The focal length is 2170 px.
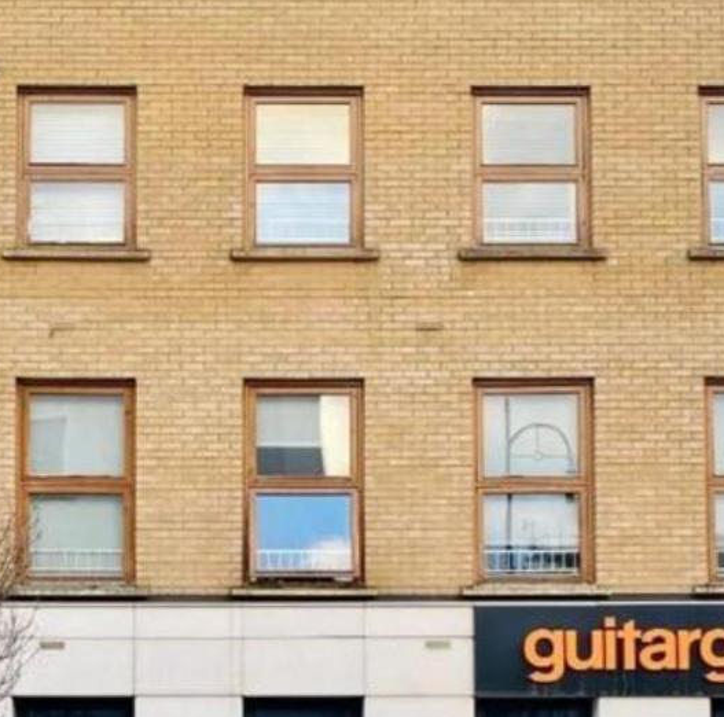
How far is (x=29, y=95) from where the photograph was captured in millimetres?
21300

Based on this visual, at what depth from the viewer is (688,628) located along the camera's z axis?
2064cm

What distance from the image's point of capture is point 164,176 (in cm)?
2115

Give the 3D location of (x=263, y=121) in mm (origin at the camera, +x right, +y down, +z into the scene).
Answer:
(-979, -2340, 21486)

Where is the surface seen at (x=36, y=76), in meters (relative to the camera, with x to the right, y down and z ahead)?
(-3.19, -2.77, 21.20)

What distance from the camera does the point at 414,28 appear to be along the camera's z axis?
70.7 ft

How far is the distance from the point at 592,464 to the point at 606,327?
1.34 metres

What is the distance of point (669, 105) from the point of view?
21647 mm

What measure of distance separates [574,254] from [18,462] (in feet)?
18.8

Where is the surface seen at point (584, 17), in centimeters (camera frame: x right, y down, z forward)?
(218, -335, 2169)

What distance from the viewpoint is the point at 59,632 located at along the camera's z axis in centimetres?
2019

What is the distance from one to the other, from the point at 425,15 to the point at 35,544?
6443 mm

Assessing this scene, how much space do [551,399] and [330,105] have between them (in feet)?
11.9

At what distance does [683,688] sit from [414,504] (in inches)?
120

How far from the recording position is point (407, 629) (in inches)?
806

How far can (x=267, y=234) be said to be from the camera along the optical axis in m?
21.3

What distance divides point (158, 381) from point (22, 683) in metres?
3.16

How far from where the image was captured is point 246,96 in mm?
21436
